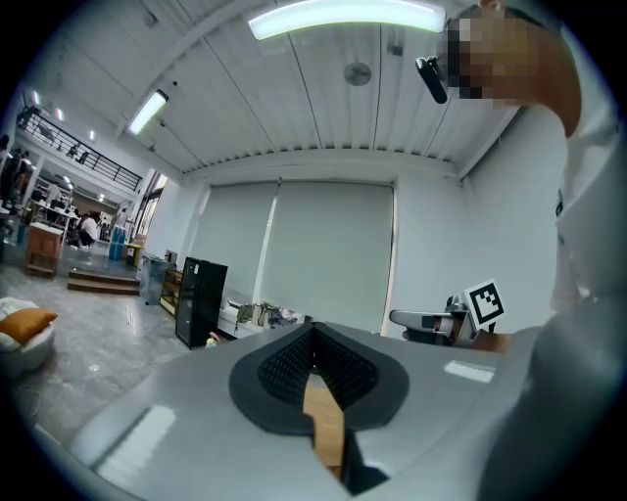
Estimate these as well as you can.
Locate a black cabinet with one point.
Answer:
(201,299)
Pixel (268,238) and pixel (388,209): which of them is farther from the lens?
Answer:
pixel (268,238)
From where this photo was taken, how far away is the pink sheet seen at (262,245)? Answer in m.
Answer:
not found
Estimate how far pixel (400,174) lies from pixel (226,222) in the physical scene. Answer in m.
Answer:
2.91
